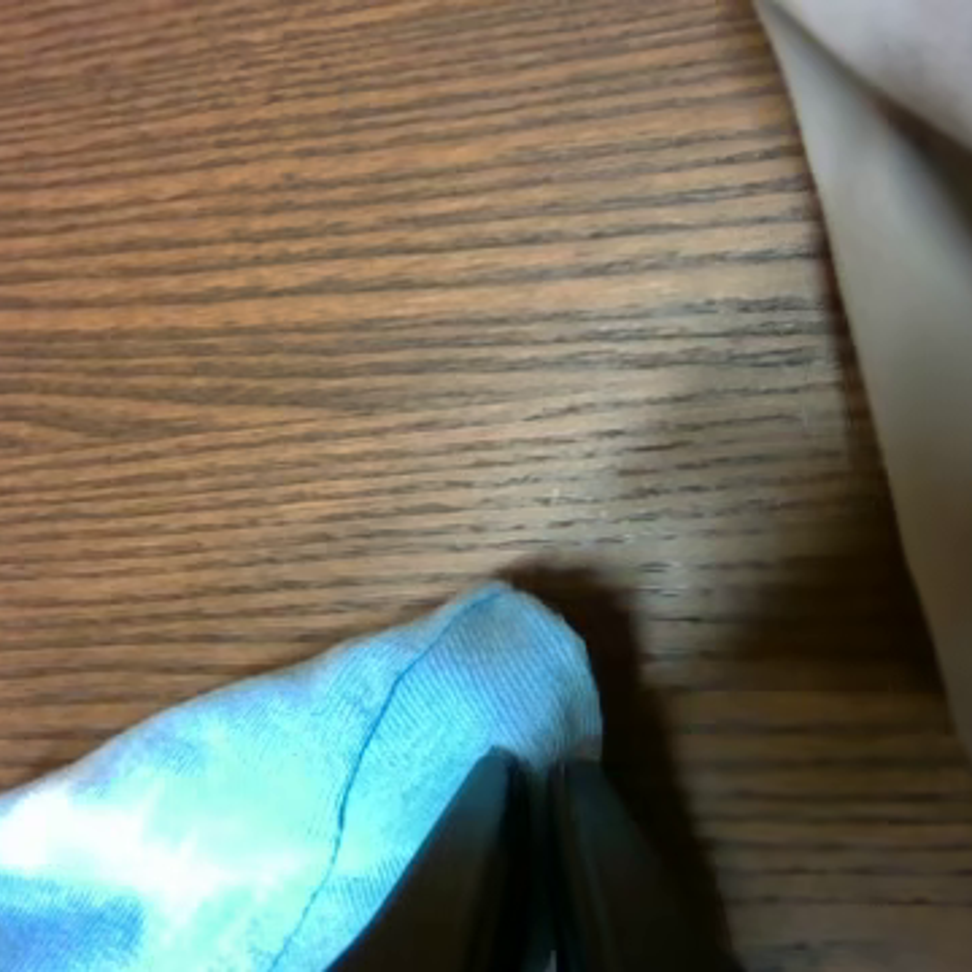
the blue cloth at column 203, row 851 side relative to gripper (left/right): Left
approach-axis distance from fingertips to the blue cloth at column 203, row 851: 23mm
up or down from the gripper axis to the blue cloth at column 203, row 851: Down
